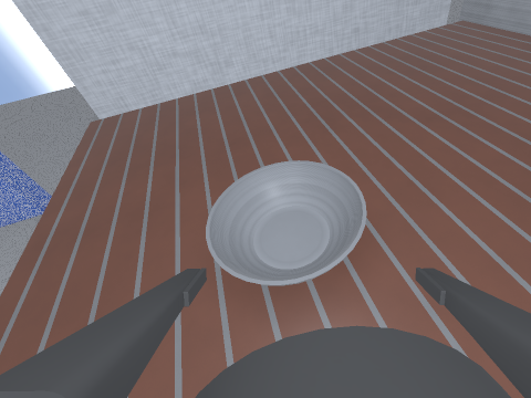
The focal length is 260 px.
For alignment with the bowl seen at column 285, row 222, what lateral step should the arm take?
0.016 meters to the left

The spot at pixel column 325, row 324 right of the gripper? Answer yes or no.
yes

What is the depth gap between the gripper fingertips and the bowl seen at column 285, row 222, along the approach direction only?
0.136 meters

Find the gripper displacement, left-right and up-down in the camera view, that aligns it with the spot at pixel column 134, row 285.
0.154 meters to the left, then 0.062 meters down

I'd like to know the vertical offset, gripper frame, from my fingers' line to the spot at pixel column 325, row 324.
0.067 meters down

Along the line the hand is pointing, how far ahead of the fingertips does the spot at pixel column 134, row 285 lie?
0.108 meters

